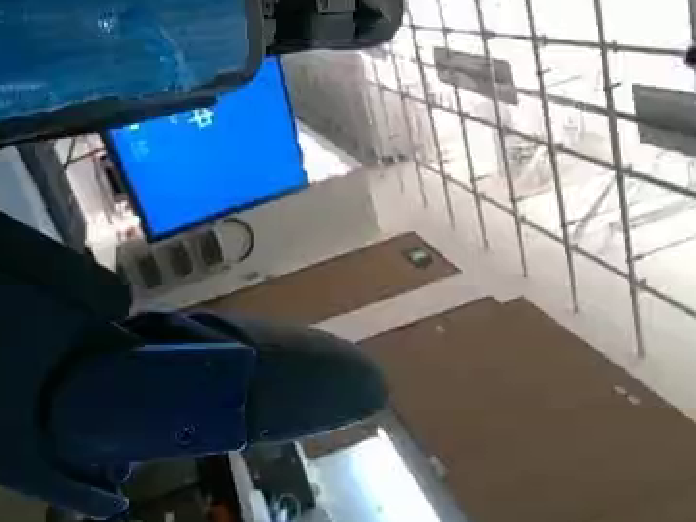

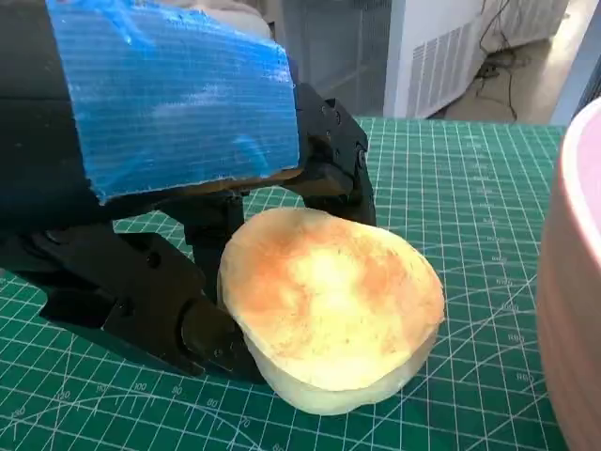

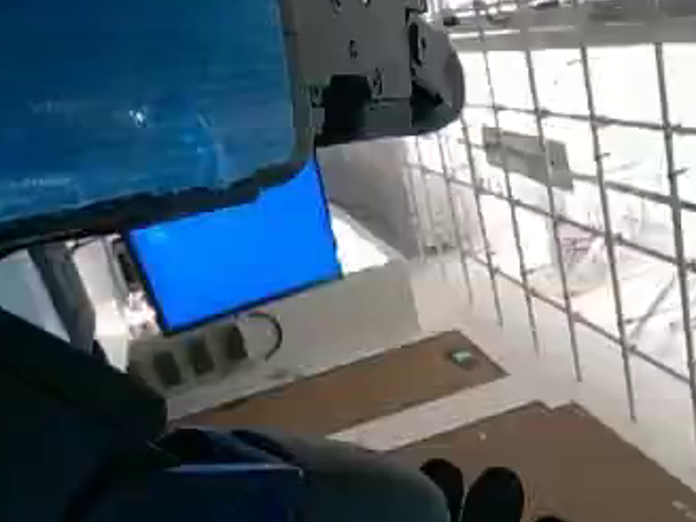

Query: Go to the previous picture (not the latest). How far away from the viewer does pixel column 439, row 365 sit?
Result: Approx. 15 cm.
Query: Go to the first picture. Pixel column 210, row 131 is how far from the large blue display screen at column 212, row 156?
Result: Approx. 5 cm.
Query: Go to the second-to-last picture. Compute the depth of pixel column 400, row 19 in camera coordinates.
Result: Approx. 127 cm.
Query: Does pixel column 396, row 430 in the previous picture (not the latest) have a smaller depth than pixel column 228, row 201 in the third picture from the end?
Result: Yep.
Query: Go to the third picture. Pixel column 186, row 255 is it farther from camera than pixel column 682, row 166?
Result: Nope.
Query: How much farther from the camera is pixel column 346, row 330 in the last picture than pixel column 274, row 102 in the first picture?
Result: 342 cm.
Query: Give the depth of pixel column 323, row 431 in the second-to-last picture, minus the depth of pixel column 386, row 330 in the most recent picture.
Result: -476 cm.
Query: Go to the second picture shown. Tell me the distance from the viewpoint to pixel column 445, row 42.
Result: Approx. 151 cm.
